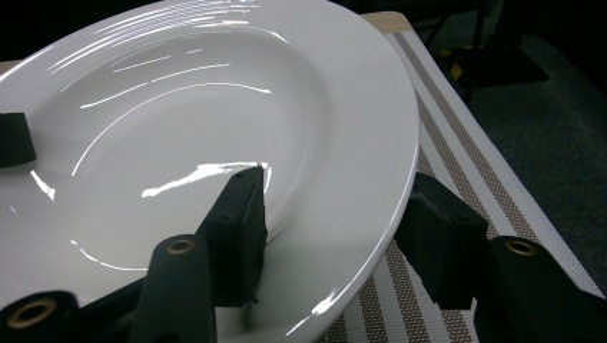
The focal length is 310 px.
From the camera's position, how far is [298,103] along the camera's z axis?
0.467 ft

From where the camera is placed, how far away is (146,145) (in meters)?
0.16

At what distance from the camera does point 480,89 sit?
1397mm

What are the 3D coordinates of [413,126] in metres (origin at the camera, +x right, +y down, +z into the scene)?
(0.032, -0.013, 0.089)

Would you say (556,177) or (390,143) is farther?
(556,177)

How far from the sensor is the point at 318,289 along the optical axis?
0.232 ft

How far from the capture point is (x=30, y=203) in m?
0.14

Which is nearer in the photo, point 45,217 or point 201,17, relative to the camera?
point 45,217

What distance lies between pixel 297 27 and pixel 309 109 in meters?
0.05

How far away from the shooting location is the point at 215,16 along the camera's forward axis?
17.6 cm

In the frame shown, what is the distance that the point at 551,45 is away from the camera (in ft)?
4.93

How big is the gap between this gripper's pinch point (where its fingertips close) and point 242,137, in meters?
0.06

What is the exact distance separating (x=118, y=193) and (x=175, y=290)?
113mm

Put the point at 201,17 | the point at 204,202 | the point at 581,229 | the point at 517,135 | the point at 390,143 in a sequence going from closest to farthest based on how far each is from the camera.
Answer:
the point at 390,143 → the point at 204,202 → the point at 201,17 → the point at 581,229 → the point at 517,135

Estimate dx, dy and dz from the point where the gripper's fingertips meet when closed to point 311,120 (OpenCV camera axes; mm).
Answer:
(-5, -27, 16)

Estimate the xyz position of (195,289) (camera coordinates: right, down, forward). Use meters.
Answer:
(-0.019, 0.021, 0.056)

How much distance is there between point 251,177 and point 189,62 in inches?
4.91

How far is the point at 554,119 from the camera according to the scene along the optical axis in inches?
48.13

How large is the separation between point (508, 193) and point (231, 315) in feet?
0.78

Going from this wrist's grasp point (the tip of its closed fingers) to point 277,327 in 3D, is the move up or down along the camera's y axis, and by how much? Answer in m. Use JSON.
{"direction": "down", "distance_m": 0.027}

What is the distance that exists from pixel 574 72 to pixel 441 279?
1852mm

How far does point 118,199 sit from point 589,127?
5.143ft

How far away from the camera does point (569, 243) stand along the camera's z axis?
89.2cm

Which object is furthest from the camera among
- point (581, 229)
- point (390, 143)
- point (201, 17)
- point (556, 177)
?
point (556, 177)

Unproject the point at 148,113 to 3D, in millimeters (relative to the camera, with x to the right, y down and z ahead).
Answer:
(-88, -33, 175)

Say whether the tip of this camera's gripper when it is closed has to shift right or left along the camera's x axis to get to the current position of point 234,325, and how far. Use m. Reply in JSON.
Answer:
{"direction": "left", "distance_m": 0.024}

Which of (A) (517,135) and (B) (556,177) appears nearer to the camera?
(B) (556,177)
